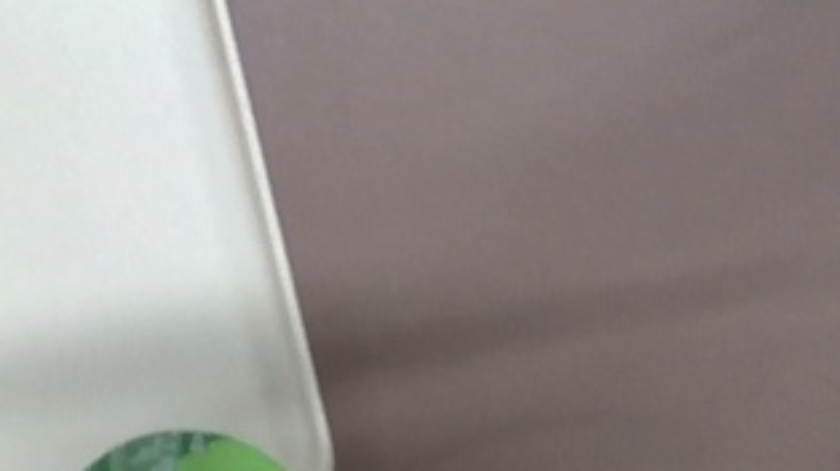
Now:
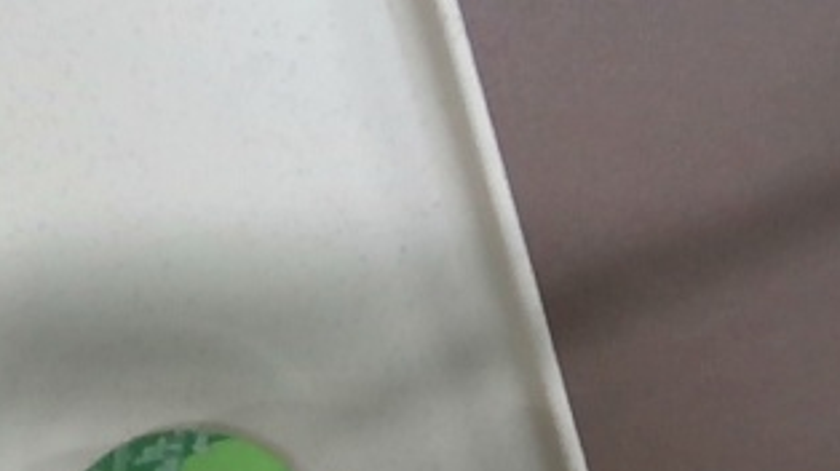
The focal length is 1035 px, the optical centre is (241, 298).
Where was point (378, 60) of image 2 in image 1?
[210, 122]
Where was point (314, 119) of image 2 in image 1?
[172, 152]
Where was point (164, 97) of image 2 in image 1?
[89, 133]
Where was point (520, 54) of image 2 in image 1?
[290, 125]
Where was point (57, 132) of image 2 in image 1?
[27, 148]
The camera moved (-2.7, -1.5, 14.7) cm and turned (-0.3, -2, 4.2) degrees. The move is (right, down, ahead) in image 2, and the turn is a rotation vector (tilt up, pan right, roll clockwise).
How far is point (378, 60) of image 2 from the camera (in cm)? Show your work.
In image 1: (210, 122)
Lens distortion: small
Without the rotation = (210, 122) rotated by (0.3, 2, -4.2) degrees = (233, 118)
Parallax in x = 233 − 378 = -145 px
Pixels from centre = 233 − 241 = -8 px
Depth = (focal length × move right − pixels from centre × move ahead) ÷ parallax = (1035 × (-2.7) − (-8) × 14.7) ÷ (-145) = (-2794.5 − (-117.6)) ÷ (-145) = -2676.9 ÷ (-145) = 18.5 cm
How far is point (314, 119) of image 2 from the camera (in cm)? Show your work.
In image 1: (172, 152)
Lens distortion: small
Without the rotation = (172, 152) rotated by (0.3, 2, -4.2) degrees = (197, 151)
Parallax in x = 197 − 314 = -117 px
Pixels from centre = 197 − 241 = -44 px
Depth = (focal length × move right − pixels from centre × move ahead) ÷ parallax = (1035 × (-2.7) − (-44) × 14.7) ÷ (-117) = (-2794.5 − (-646.8)) ÷ (-117) = -2147.7 ÷ (-117) = 18.4 cm
